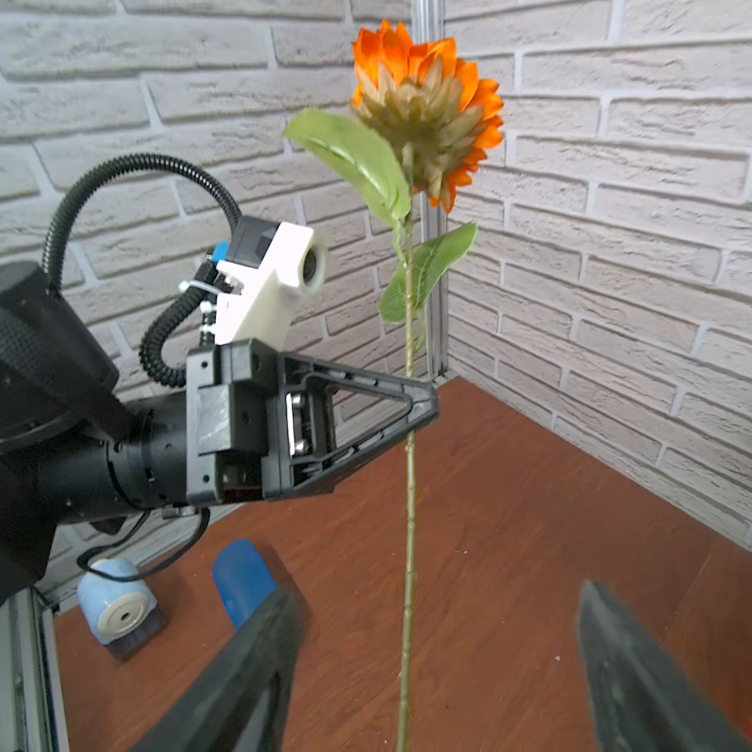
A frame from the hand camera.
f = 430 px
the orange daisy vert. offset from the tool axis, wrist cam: up by 0.10 meters
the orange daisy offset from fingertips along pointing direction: 0.20 meters
